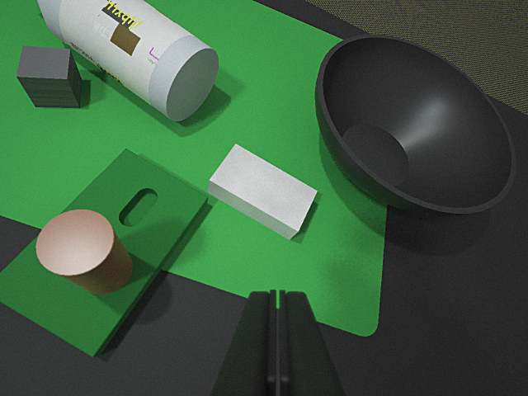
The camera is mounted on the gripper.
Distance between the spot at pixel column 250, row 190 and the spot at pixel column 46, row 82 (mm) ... 151
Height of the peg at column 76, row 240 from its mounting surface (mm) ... 54
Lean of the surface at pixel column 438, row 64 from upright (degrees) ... 11
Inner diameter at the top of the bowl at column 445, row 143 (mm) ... 153
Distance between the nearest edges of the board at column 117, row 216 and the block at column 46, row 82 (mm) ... 55
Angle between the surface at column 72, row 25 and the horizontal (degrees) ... 67
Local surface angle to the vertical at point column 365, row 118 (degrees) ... 50
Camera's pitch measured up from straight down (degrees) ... 29
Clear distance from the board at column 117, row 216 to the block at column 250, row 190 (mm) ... 8
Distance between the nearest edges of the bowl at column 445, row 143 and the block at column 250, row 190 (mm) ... 23
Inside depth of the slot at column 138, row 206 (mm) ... 7
